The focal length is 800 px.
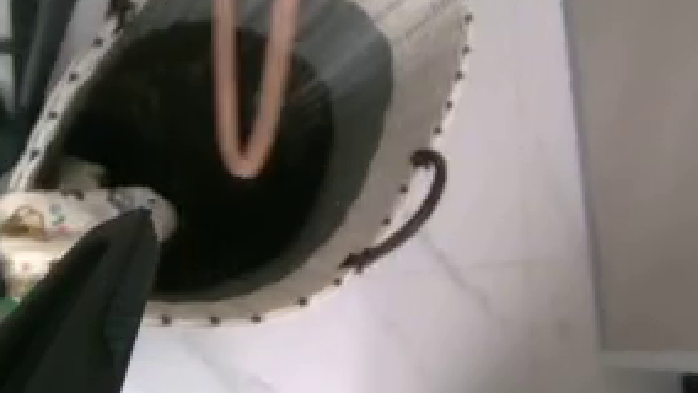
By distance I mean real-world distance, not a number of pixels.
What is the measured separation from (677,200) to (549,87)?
12.12 inches

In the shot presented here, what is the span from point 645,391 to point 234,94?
0.96m

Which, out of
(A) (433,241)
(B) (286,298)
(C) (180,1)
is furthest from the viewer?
(A) (433,241)

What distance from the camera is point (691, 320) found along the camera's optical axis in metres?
1.27

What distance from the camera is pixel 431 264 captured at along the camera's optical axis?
1305 millimetres

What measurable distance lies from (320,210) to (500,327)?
508 mm

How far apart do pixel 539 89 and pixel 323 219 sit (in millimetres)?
637

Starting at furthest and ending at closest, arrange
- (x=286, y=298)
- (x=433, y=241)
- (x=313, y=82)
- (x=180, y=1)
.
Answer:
1. (x=433, y=241)
2. (x=313, y=82)
3. (x=180, y=1)
4. (x=286, y=298)

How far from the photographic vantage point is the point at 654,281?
52.29 inches

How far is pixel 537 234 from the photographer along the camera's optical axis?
139.8 centimetres

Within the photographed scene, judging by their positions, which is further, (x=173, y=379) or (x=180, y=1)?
(x=173, y=379)

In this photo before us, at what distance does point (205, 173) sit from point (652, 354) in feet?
2.67

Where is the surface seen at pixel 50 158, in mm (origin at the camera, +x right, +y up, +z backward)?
(-261, 32, -717)

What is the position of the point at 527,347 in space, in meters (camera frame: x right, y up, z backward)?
(0.314, -0.266, -1.374)

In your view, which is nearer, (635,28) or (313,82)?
(313,82)

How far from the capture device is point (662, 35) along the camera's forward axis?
1.29 metres

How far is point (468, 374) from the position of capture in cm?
131.9

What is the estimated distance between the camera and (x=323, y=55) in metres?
1.05

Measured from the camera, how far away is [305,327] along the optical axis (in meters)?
1.21

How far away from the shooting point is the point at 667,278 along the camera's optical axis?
4.276 feet

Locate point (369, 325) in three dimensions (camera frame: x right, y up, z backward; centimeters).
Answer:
(3.4, -20.5, -125.3)

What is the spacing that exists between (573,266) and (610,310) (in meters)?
0.10

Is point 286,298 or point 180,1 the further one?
point 180,1
